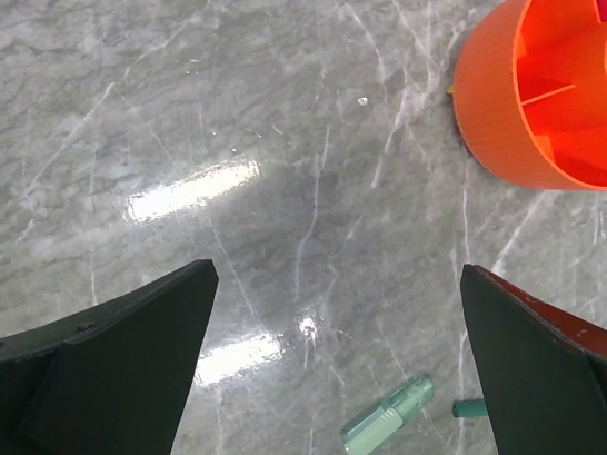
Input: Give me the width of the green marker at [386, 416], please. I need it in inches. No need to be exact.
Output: 1 in
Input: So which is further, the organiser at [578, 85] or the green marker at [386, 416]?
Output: the green marker
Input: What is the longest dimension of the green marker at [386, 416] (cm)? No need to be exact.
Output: 9 cm
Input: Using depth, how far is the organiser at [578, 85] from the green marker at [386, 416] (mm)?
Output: 273 mm
